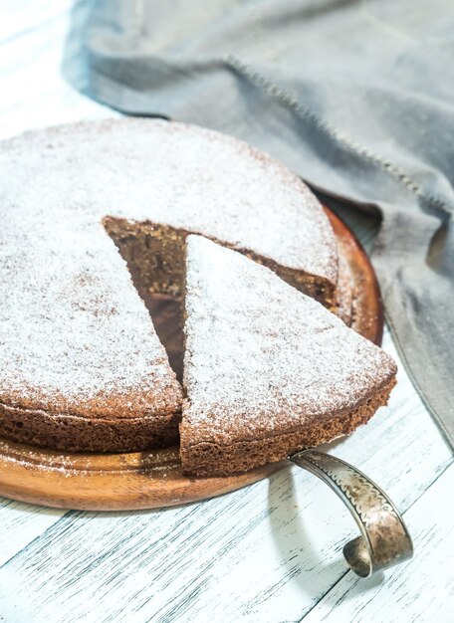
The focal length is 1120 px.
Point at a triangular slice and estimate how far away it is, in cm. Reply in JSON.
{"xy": [266, 367], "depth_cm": 50.4}
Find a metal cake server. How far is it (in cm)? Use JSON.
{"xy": [365, 513], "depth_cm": 45.8}
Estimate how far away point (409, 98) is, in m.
0.68
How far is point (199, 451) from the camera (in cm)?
48.6
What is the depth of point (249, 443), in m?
0.49
